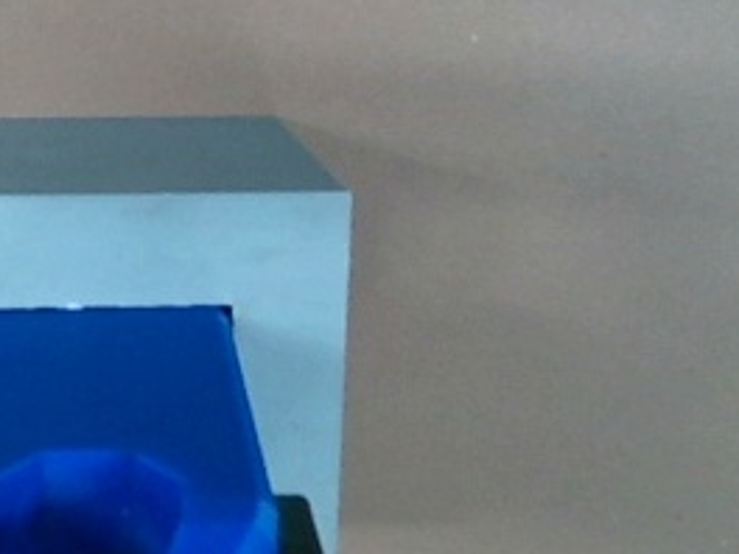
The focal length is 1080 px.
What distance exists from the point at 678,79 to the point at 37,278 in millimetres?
176

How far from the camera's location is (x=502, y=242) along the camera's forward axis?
0.286 metres

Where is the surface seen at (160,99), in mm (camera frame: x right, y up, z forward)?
(-50, 42, 252)

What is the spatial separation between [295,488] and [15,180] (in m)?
0.077

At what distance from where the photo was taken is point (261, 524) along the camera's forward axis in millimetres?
130

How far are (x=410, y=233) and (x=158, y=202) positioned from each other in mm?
108

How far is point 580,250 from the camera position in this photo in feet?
0.957

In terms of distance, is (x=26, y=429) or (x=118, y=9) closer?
(x=26, y=429)

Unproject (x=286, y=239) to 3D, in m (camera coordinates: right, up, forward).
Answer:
(-0.015, 0.007, 0.188)

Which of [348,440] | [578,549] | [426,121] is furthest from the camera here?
[578,549]

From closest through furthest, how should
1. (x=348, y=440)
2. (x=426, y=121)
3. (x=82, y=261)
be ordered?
(x=82, y=261), (x=426, y=121), (x=348, y=440)

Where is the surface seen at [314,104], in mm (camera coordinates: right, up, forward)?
(-13, 42, 262)

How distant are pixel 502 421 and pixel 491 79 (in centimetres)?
9.1

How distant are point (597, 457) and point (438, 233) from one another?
0.260 feet

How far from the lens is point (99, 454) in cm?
14.0

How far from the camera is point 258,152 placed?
21.7cm

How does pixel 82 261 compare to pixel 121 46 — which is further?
pixel 121 46

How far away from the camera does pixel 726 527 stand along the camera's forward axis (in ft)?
1.077

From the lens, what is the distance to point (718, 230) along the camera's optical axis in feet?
0.983

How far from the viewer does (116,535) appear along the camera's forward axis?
0.464 feet

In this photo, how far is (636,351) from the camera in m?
0.305

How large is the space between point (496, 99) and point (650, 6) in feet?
0.145

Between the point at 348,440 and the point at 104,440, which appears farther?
the point at 348,440
